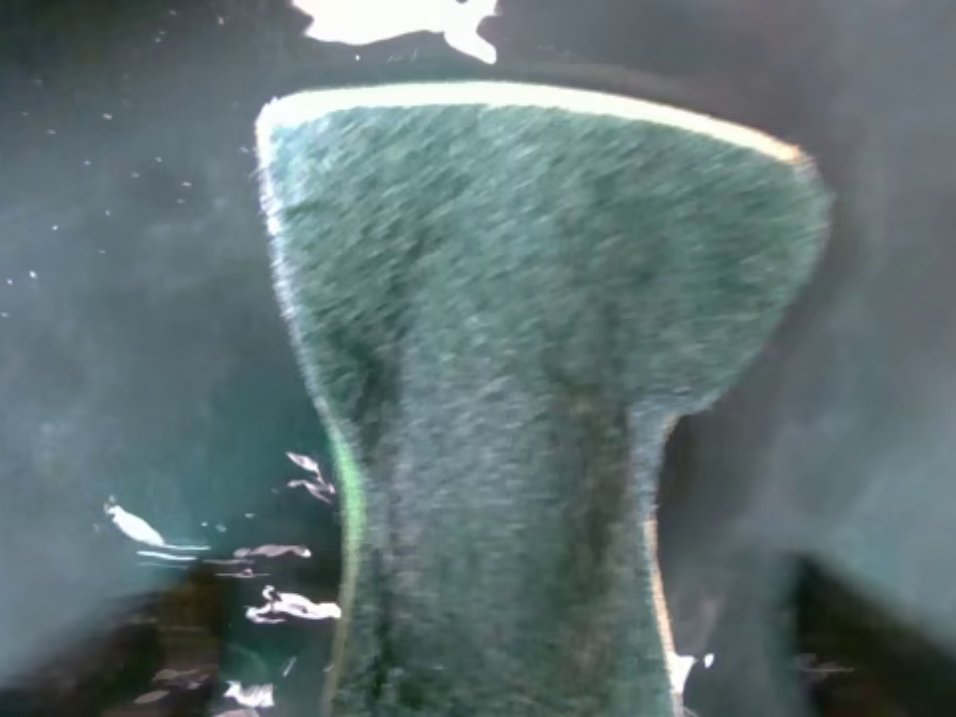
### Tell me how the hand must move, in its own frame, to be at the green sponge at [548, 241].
0.6cm to the right / 5.1cm up / 0.6cm forward

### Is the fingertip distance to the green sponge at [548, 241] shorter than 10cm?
yes

